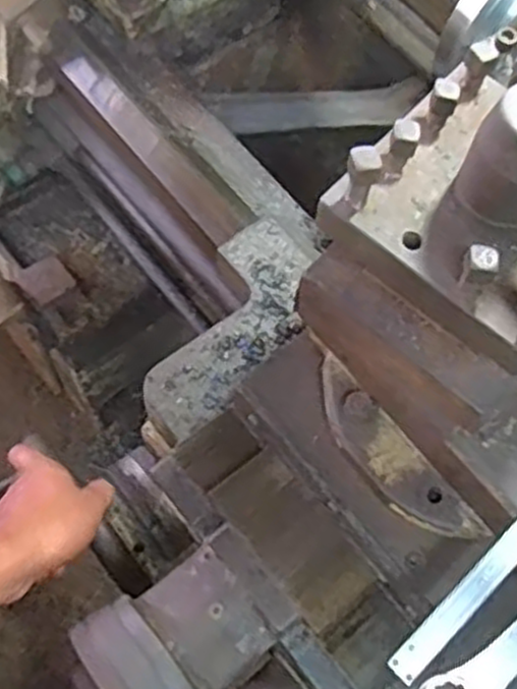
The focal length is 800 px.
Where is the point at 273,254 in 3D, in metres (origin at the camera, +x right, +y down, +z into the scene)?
(0.013, -0.075, 0.667)

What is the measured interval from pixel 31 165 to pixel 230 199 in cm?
44.8

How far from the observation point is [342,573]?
0.546m

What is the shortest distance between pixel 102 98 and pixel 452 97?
1.457ft

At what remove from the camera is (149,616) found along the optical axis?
538 mm

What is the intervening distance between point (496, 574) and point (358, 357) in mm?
158

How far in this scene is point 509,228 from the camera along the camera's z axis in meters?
0.411

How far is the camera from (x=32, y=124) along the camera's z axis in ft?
3.496

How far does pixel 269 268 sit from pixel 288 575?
0.813 feet

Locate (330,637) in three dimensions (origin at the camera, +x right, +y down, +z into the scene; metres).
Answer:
(0.049, 0.195, 0.542)

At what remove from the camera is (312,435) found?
0.551 m

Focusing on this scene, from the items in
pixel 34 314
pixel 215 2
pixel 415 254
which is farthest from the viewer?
pixel 34 314

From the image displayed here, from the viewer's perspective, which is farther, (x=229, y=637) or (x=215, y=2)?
(x=215, y=2)

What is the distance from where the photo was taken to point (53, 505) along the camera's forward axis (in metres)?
0.571

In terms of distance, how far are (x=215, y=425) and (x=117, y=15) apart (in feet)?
1.472

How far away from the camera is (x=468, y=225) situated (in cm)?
41.2

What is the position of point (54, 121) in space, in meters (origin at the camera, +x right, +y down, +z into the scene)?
(-0.250, -0.276, 1.000)

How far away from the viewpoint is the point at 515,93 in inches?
14.19

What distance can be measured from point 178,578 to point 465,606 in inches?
7.98

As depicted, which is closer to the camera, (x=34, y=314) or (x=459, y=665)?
(x=459, y=665)

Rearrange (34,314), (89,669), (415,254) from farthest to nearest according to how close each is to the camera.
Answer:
(34,314)
(89,669)
(415,254)

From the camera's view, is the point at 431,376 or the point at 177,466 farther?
the point at 177,466

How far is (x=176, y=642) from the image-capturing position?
528 millimetres
